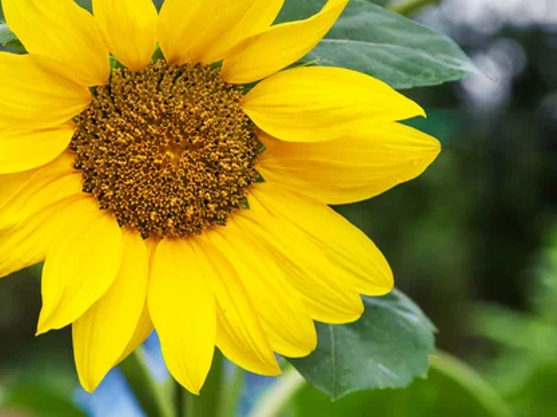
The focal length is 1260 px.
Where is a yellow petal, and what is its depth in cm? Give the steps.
Position in the image: (322, 103)
Endpoints: (242, 106), (414, 102)
Span in pixels = sqrt((414 - 242)^2 + (106 - 102)^2) = 172 px
Real span: about 5.3 cm
Distance = focal length * real span / span in pixels = 1260 * 5.3 / 172 = 38.8 cm
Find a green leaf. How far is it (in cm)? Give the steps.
Position in the image: (377, 42)
Endpoints: (283, 7), (478, 71)
Span in pixels = sqrt((478 - 283)^2 + (71 - 7)^2) = 205 px
Real span: about 6.7 cm
Distance = focal length * real span / span in pixels = 1260 * 6.7 / 205 = 41.2 cm
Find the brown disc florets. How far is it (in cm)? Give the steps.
Position in the image: (167, 149)
Endpoints: (78, 128), (255, 171)
Span in pixels = sqrt((255 - 78)^2 + (171 - 128)^2) = 182 px
Real span: about 6.0 cm
Distance = focal length * real span / span in pixels = 1260 * 6.0 / 182 = 41.5 cm
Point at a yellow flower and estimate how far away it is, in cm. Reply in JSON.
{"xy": [175, 162], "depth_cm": 41.9}
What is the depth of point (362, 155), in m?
0.40
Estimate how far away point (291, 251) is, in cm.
39.9
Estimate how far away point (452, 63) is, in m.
0.40
